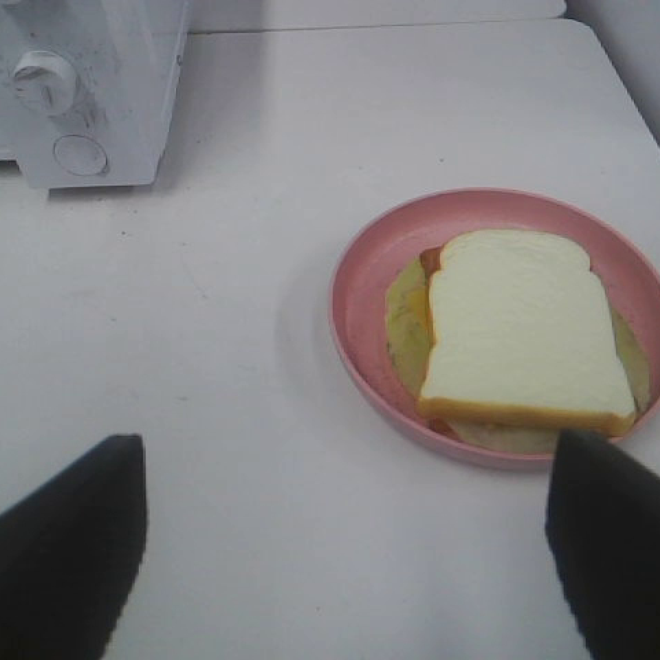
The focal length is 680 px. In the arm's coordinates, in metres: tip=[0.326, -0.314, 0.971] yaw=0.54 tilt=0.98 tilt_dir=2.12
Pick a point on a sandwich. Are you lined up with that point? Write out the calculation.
Sandwich: at (523, 332)
Going straight down, the gripper lands: below the picture
Error right in the picture ≈ 0.099 m
Error up in the picture ≈ 0.162 m
Picture right, in the arm's axes = (cos(yaw), sin(yaw)) = (cos(0.54), sin(0.54)) = (0.858, 0.514)
Picture up, in the arm's axes = (-sin(yaw), cos(yaw)) = (-0.514, 0.858)
Move = error right × picture right + error up × picture up = 0.099 × (0.858, 0.514) + 0.162 × (-0.514, 0.858) = (0.002, 0.190) m
Goal = tip + move = (0.326, -0.314) + (0.002, 0.190) = (0.328, -0.124) m
Distance to move = √(0.002² + 0.190²) = 0.190 m
Lined up (within 0.02 m)? 0.190 ≥ 0.02, so no
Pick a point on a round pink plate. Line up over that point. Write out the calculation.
Round pink plate: at (369, 263)
Going straight down, the gripper lands: below the picture
Error right in the picture ≈ 0.018 m
Error up in the picture ≈ 0.247 m
Picture right, in the arm's axes = (cos(yaw), sin(yaw)) = (cos(0.54), sin(0.54)) = (0.858, 0.514)
Picture up, in the arm's axes = (-sin(yaw), cos(yaw)) = (-0.514, 0.858)
Move = error right × picture right + error up × picture up = 0.018 × (0.858, 0.514) + 0.247 × (-0.514, 0.858) = (-0.112, 0.221) m
Goal = tip + move = (0.326, -0.314) + (-0.112, 0.221) = (0.214, -0.093) m
Distance to move = √((-0.112)² + 0.221²) = 0.248 m
Lined up to begin with (within 0.02 m)? 0.248 ≥ 0.02, so no
